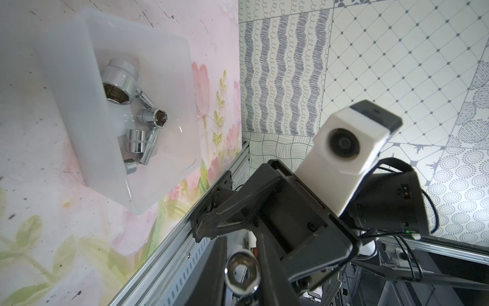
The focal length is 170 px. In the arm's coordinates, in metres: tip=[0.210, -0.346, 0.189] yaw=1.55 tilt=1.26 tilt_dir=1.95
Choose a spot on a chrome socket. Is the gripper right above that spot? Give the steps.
Chrome socket: pixel (242, 273)
Where the gripper would land: (55, 203)
Error right in the picture ≈ -0.025 m (as if seen from straight overhead; perspective puts the point's pixel right of the landing spot)
Error up in the picture ≈ 0.006 m (as if seen from straight overhead; perspective puts the point's pixel below the landing spot)
Picture right, in the arm's axes = (cos(yaw), sin(yaw)) = (cos(1.55), sin(1.55)) = (0.021, 1.000)
Picture up, in the arm's axes = (-sin(yaw), cos(yaw)) = (-1.000, 0.021)
Move = error right · picture right + error up · picture up = -0.025 · (0.021, 1.000) + 0.006 · (-1.000, 0.021) = (-0.007, -0.025) m
New position = tip + move = (0.210, -0.346) + (-0.007, -0.025) = (0.203, -0.371) m
Distance to move = √((-0.007)² + (-0.025)²) = 0.026 m
Lined up (within 0.02 m)? 0.026 ≥ 0.02, so no
